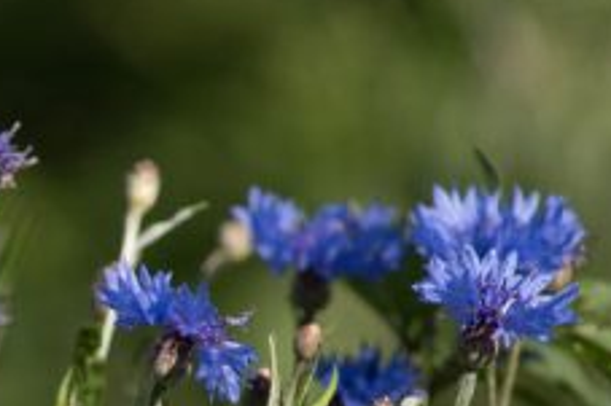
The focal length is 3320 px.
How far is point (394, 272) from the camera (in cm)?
88.7
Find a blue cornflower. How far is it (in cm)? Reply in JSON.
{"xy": [501, 227], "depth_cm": 81.6}
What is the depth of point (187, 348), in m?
0.751
